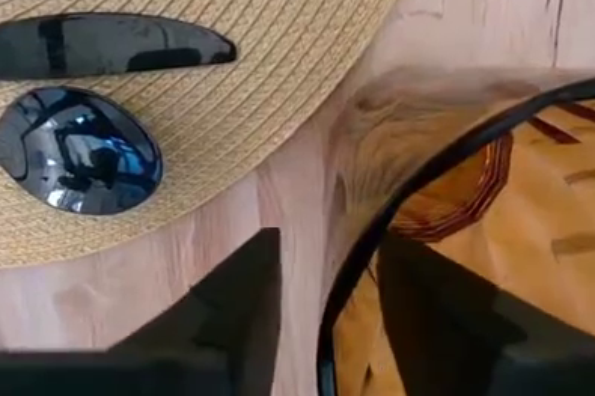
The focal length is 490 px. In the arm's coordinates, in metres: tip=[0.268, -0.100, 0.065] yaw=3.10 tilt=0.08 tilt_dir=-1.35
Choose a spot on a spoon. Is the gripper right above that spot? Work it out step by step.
Spoon: at (83, 151)
Spot straight below the gripper: (315, 169)
Gap right in the image ≈ -0.075 m
Gap up in the image ≈ 0.012 m
Image right, in the arm's axes = (cos(yaw), sin(yaw)) = (cos(3.10), sin(3.10)) = (-0.999, 0.042)
Image up, in the arm's axes = (-sin(yaw), cos(yaw)) = (-0.042, -0.999)
Move = gap right · image right + gap up · image up = -0.075 · (-0.999, 0.042) + 0.012 · (-0.042, -0.999) = (0.074, -0.015) m
New position = tip + move = (0.268, -0.100) + (0.074, -0.015) = (0.342, -0.115) m
Length of the move = √(0.074² + (-0.015)²) = 0.076 m
Lined up (within 0.02 m)? 0.076 ≥ 0.02, so no
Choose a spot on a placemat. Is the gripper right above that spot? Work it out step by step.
Placemat: at (256, 128)
Spot straight below the gripper: (315, 169)
Gap right in the image ≈ -0.021 m
Gap up in the image ≈ 0.016 m
Image right, in the arm's axes = (cos(yaw), sin(yaw)) = (cos(3.10), sin(3.10)) = (-0.999, 0.042)
Image up, in the arm's axes = (-sin(yaw), cos(yaw)) = (-0.042, -0.999)
Move = gap right · image right + gap up · image up = -0.021 · (-0.999, 0.042) + 0.016 · (-0.042, -0.999) = (0.020, -0.017) m
New position = tip + move = (0.268, -0.100) + (0.020, -0.017) = (0.288, -0.117) m
Length of the move = √(0.020² + (-0.017)²) = 0.026 m
Lined up (within 0.02 m)? 0.026 ≥ 0.02, so no
